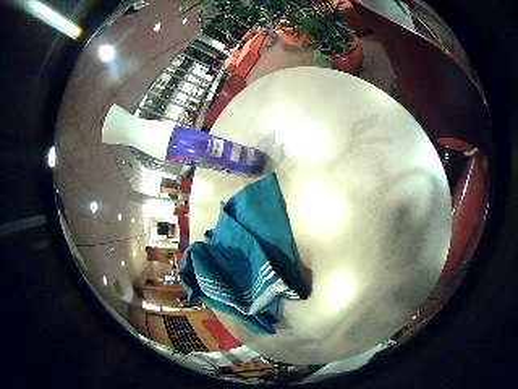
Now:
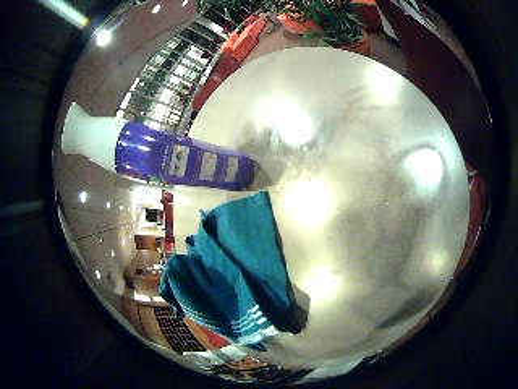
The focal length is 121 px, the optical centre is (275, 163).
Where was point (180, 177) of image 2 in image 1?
[218, 159]
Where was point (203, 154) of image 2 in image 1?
[232, 145]
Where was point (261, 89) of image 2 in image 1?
[266, 103]
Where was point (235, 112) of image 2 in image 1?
[247, 122]
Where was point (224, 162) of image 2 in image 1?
[245, 151]
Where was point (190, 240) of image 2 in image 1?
[209, 233]
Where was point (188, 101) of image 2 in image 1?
[196, 117]
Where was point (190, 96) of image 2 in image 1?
[198, 112]
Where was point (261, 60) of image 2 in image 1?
[264, 79]
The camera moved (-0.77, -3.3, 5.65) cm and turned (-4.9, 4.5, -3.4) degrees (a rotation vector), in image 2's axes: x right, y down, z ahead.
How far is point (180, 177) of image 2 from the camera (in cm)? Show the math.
In image 1: (218, 159)
Lens distortion: too large to triangulate
Depth by eye ~ 7.9 cm
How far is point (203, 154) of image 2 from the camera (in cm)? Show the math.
In image 1: (232, 145)
Lens distortion: too large to triangulate
Depth by eye ~ 8.9 cm
